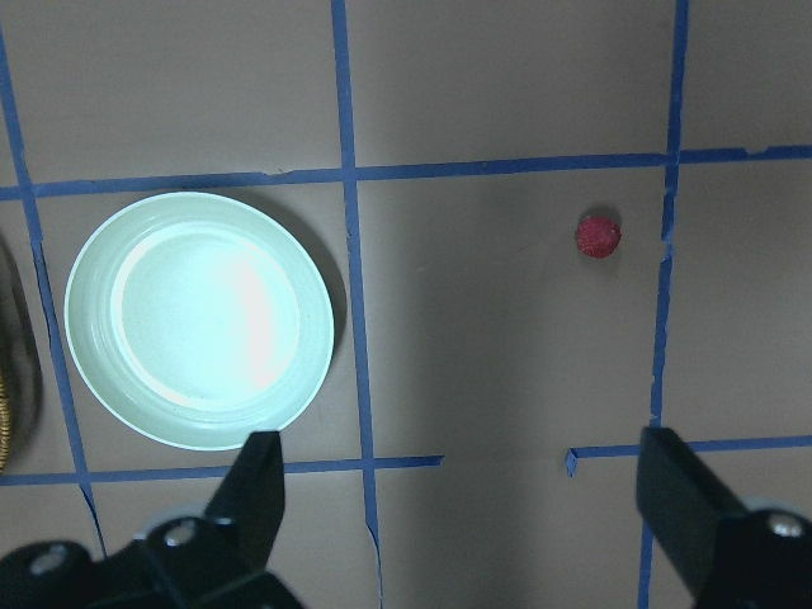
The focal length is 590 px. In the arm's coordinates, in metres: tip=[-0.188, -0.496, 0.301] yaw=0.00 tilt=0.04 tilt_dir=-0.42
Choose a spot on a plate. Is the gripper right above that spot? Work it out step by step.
Plate: at (198, 314)
Where the gripper would land: (426, 265)
Error right in the picture ≈ -0.177 m
Error up in the picture ≈ -0.034 m
Picture right, in the arm's axes = (cos(yaw), sin(yaw)) = (cos(0.00), sin(0.00)) = (1.000, 0.000)
Picture up, in the arm's axes = (-sin(yaw), cos(yaw)) = (0.000, 1.000)
Move = error right × picture right + error up × picture up = -0.177 × (1.000, 0.000) + (-0.034) × (0.000, 1.000) = (-0.177, -0.034) m
New position = tip + move = (-0.188, -0.496) + (-0.177, -0.034) = (-0.365, -0.530) m
Distance to move = √((-0.177)² + (-0.034)²) = 0.180 m
Lined up (within 0.02 m)? 0.180 ≥ 0.02, so no
